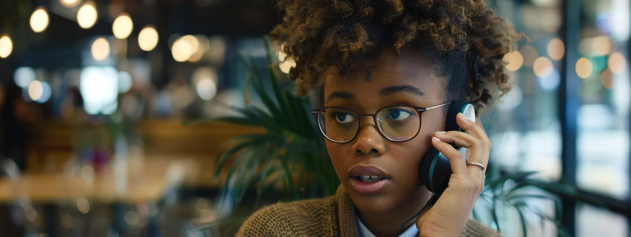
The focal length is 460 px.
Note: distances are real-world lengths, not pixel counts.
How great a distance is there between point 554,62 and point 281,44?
2.63m

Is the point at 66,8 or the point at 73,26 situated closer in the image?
the point at 66,8

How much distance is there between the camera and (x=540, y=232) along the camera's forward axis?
3594 mm

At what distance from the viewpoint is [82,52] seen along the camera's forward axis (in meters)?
8.34

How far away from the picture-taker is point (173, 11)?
822cm

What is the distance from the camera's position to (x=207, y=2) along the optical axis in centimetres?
816

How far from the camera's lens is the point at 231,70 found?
8.95 meters

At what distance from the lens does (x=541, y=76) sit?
12.9 feet

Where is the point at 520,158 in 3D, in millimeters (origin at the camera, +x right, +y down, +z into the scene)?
(1018, 200, 2271)

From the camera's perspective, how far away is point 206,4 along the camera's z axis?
8.23 meters

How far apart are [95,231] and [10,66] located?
3377mm

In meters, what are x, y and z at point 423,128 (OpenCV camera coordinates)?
(0.21, 0.02, 0.90)

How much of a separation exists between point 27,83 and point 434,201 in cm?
865

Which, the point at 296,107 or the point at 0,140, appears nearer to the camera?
the point at 296,107

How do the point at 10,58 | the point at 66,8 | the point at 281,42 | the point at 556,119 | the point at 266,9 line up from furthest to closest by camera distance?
the point at 266,9
the point at 10,58
the point at 66,8
the point at 556,119
the point at 281,42

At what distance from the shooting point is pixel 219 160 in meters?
1.46

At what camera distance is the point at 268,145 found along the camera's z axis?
148cm

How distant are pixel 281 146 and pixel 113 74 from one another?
316 inches

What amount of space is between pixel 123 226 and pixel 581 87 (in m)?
3.64

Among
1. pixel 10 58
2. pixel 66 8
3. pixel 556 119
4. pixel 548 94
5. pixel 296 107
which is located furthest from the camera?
pixel 10 58

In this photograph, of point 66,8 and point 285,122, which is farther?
point 66,8

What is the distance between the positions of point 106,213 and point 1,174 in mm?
1449

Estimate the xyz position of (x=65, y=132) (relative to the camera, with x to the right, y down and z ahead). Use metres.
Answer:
(-3.26, 0.18, 5.97)
